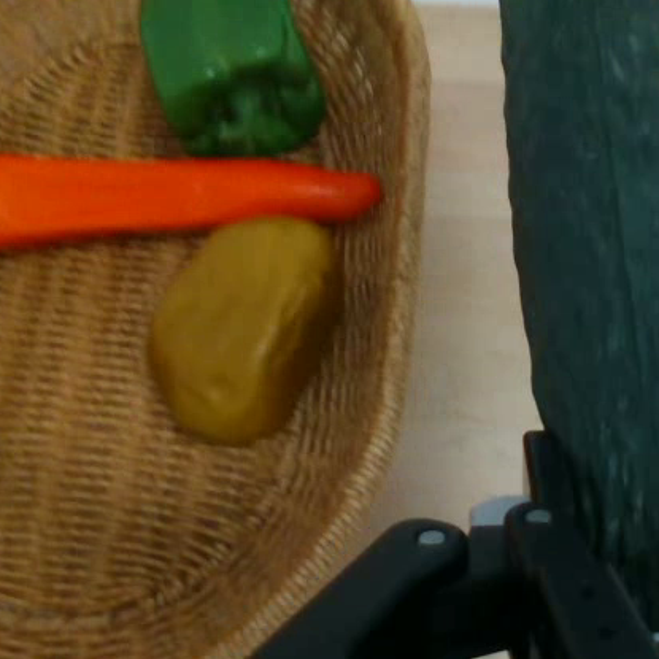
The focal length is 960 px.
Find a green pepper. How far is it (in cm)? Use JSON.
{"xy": [234, 73], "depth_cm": 38.2}
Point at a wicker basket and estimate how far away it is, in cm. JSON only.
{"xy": [138, 554], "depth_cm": 37.2}
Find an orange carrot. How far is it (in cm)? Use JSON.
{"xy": [24, 200], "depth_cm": 35.6}
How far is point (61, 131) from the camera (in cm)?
44.3
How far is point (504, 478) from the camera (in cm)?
39.0
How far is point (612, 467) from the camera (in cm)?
17.2
